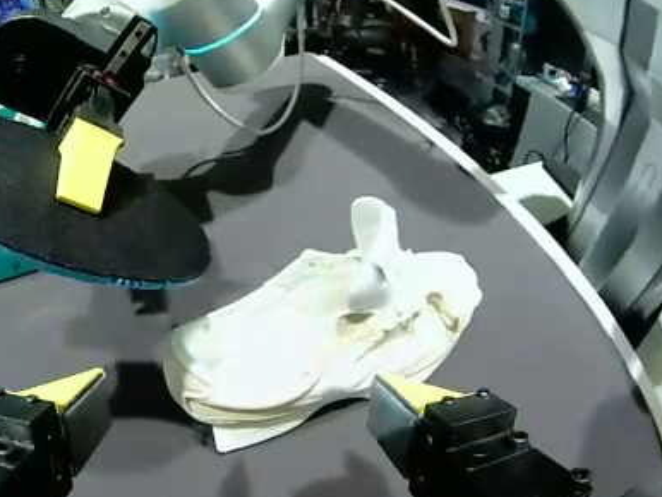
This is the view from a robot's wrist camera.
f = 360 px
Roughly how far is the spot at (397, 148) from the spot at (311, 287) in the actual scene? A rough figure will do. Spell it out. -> Forty centimetres.
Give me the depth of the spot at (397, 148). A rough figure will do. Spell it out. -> Fifty-eight centimetres.
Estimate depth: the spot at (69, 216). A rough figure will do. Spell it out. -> Twelve centimetres.
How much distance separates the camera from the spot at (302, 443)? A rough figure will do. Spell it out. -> Twenty-seven centimetres.
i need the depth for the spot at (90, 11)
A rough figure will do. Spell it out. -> Twenty centimetres.
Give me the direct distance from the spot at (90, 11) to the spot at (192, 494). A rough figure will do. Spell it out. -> Forty-one centimetres.
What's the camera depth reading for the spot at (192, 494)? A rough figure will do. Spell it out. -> Twenty-three centimetres.
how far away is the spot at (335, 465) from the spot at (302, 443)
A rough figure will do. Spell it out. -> Three centimetres.
